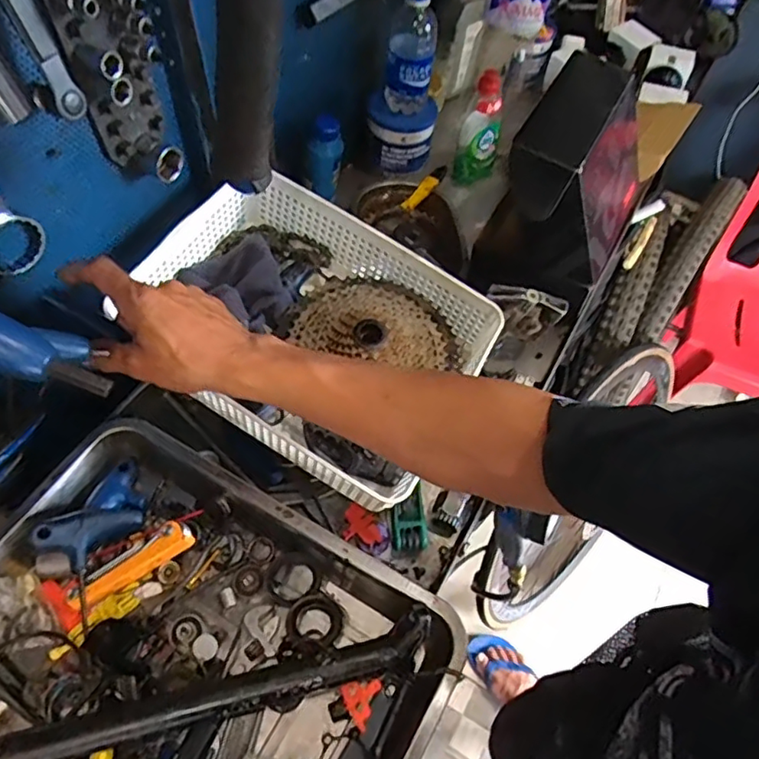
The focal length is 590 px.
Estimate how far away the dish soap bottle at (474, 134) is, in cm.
88.3
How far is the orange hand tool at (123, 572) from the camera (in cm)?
50.4
